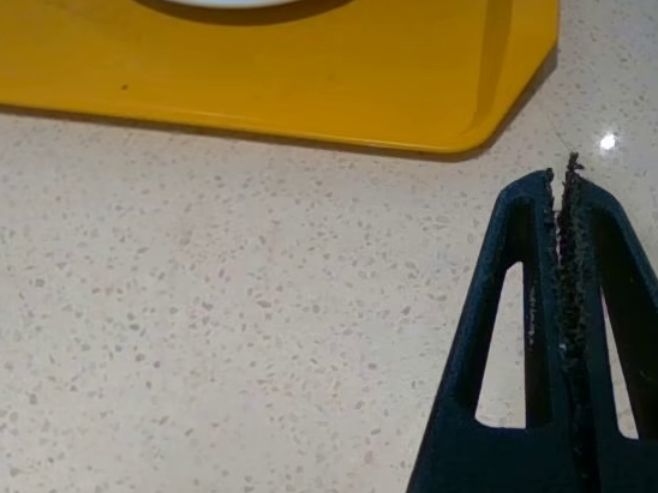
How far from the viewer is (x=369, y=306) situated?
35.0 centimetres

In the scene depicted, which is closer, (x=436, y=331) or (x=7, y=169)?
(x=436, y=331)

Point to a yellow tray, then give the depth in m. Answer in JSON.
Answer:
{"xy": [70, 61], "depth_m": 0.427}

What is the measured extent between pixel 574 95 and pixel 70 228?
0.26 m

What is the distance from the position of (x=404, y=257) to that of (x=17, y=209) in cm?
17.9

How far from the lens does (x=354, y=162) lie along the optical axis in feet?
1.27

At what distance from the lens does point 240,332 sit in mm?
349

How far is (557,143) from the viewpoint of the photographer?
1.257 feet

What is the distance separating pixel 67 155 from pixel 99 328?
0.309 ft

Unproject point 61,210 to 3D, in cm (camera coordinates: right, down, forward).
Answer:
(-12.0, -1.7, 38.6)

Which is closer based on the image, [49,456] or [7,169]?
[49,456]

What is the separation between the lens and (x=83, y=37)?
0.43 meters

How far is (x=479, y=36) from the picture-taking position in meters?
0.42

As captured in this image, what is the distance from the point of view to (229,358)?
0.34 m

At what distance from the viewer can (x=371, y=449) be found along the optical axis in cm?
32.0

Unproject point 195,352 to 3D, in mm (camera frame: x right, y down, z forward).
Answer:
(-55, 45, 347)

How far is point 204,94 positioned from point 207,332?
0.13 meters

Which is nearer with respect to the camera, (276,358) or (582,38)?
(276,358)
